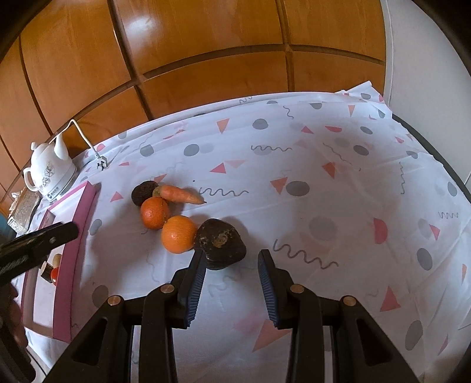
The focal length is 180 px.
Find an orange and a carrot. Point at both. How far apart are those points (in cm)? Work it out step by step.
Orange: pixel (179, 230), depth ≈ 17.0 cm
Carrot: pixel (170, 193), depth ≈ 21.3 cm
Gap across the image ≈ 4.6 cm
Depth gap = 21.3 - 17.0 = 4.3 cm
Straight-line distance = √(gap across the image² + depth gap²) = √(4.6² + 4.3²) = 6.3 cm
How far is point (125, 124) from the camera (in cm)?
41.2
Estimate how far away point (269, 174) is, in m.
0.25
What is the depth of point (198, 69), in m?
0.34
